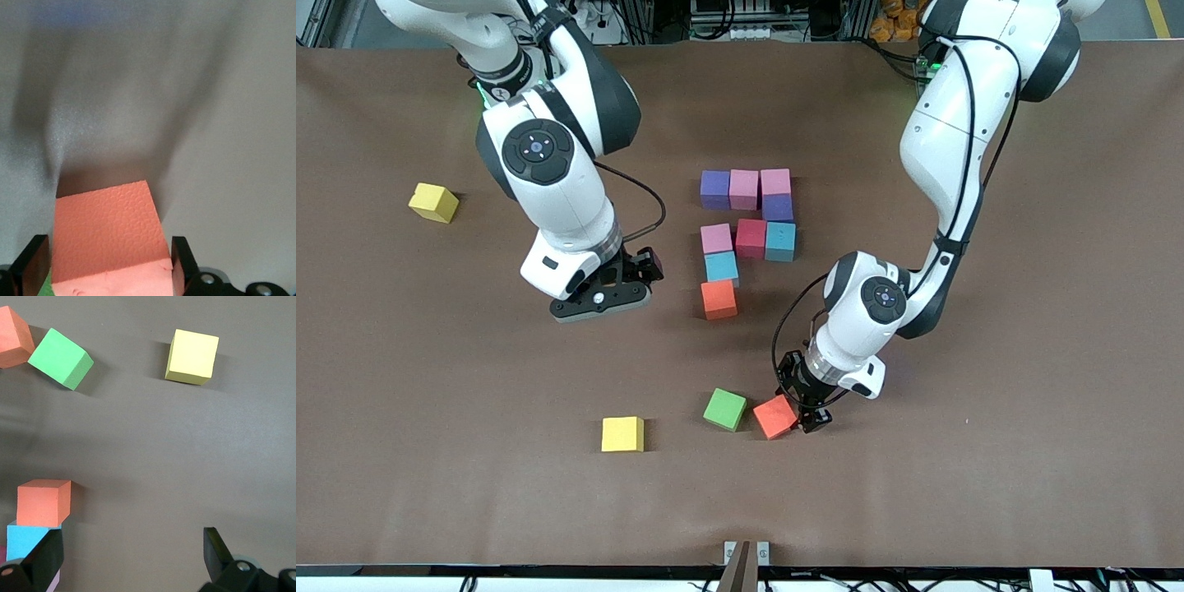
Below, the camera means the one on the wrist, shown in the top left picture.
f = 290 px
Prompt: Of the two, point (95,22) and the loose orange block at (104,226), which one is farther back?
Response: Farther: the loose orange block at (104,226)

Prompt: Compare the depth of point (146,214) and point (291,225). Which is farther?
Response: Point (291,225) is the farther one.

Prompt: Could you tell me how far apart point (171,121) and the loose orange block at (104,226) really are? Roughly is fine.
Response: About 69 millimetres apart.

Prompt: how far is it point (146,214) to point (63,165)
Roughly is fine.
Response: Approximately 56 millimetres.

